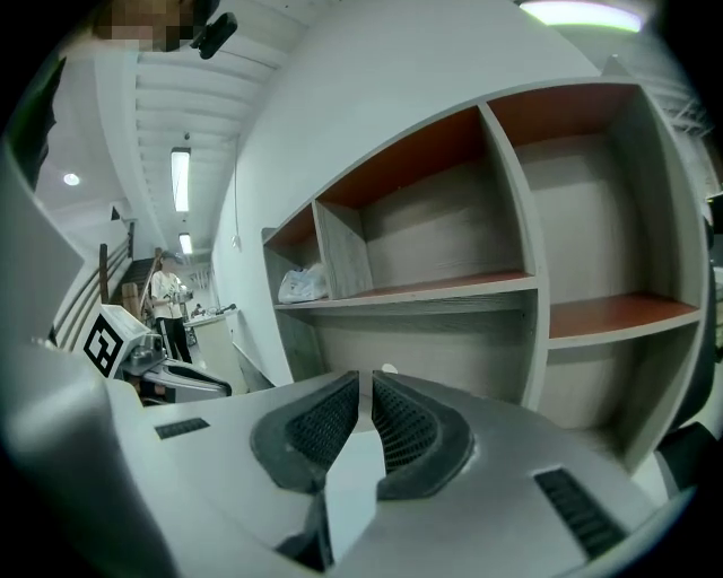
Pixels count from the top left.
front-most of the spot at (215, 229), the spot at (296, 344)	spot at (296, 344)
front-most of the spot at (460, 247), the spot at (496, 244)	spot at (496, 244)
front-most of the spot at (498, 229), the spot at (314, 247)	spot at (498, 229)
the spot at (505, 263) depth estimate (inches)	9.2
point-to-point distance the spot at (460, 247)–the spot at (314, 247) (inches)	17.2
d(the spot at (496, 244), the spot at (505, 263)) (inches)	1.4
